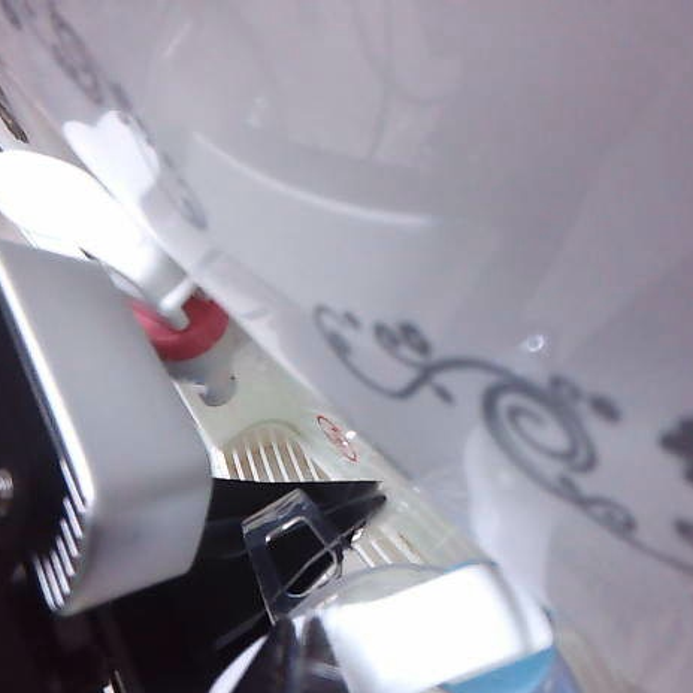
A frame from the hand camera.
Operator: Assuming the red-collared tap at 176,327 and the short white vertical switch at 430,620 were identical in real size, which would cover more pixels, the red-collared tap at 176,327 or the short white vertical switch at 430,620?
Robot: The short white vertical switch.
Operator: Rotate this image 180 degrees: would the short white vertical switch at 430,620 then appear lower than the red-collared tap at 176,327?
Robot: No.
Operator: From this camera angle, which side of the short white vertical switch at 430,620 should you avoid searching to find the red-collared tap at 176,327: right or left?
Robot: Right.
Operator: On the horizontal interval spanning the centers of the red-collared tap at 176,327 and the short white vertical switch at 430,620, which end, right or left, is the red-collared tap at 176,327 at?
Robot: Left.
